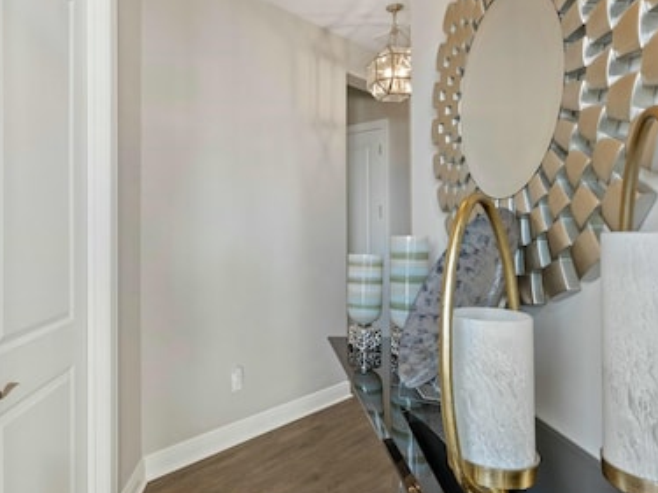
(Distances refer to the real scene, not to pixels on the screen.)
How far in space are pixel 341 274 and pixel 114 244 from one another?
2.09 meters

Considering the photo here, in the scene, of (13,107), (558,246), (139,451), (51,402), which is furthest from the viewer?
(139,451)

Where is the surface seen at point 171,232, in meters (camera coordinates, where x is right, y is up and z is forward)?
(-0.85, 0.07, 2.55)

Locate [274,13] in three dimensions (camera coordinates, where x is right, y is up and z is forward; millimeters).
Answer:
(-370, 1519, 3212)

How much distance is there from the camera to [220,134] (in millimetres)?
2835

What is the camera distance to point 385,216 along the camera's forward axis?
4.68m

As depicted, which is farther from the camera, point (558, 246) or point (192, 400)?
point (192, 400)

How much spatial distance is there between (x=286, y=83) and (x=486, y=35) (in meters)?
2.12

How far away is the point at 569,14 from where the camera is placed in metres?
1.02

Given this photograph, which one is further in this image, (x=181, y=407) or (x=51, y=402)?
(x=181, y=407)

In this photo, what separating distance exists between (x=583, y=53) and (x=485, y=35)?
1.53 ft

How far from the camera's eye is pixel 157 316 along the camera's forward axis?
248 centimetres

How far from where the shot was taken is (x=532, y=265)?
1.15 meters

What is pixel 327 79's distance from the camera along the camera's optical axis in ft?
12.1

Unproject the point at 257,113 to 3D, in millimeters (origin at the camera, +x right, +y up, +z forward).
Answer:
(-467, 838, 3089)

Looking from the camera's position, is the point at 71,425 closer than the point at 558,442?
No

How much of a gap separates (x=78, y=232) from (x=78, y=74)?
0.61 m

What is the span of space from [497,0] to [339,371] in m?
2.97

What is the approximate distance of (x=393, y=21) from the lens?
11.1 ft

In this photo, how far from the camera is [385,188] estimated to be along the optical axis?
4.68m

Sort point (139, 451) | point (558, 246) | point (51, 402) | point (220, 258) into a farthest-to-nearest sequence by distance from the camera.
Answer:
point (220, 258) → point (139, 451) → point (51, 402) → point (558, 246)

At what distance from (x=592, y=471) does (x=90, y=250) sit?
1707 millimetres

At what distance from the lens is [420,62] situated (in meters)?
2.05
